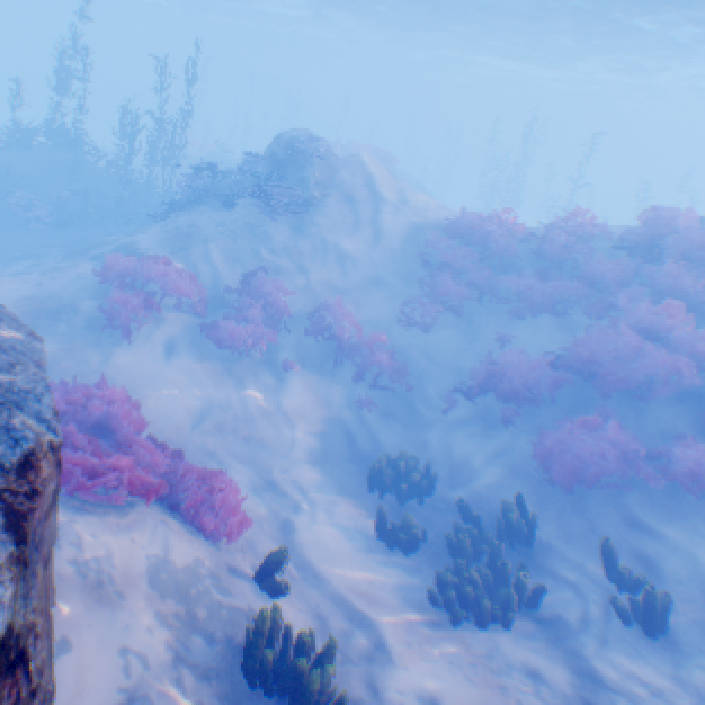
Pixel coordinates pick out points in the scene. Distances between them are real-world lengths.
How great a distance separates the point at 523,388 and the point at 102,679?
9.69 m

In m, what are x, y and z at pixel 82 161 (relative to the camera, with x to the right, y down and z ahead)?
(-10.96, -7.74, 27.06)

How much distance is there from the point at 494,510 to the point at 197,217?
11052 millimetres

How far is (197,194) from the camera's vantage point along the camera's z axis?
2062 cm

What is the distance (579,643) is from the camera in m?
10.1

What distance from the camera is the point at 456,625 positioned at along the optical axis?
10050mm

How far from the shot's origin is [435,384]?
16.1 m

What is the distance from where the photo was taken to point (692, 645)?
1025 centimetres

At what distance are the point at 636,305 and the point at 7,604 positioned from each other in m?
14.1

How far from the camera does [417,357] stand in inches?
652

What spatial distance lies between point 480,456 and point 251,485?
4.34m

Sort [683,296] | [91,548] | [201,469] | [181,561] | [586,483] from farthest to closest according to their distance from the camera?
[683,296]
[586,483]
[201,469]
[181,561]
[91,548]

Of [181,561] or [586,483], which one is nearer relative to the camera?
[181,561]

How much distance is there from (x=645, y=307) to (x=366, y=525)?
7130 mm

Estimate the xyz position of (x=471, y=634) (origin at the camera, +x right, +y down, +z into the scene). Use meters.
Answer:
(1.33, 3.27, 9.89)

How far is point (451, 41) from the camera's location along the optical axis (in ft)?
163

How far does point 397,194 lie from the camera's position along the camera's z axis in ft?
66.2

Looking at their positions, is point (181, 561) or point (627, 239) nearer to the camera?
point (181, 561)

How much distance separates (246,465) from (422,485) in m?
3.02

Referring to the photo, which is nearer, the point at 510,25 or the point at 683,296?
the point at 683,296

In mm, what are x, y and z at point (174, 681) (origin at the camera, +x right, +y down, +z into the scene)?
(-1643, 2834, 6898)

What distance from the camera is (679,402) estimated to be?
547 inches

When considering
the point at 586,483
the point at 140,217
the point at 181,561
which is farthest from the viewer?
the point at 140,217
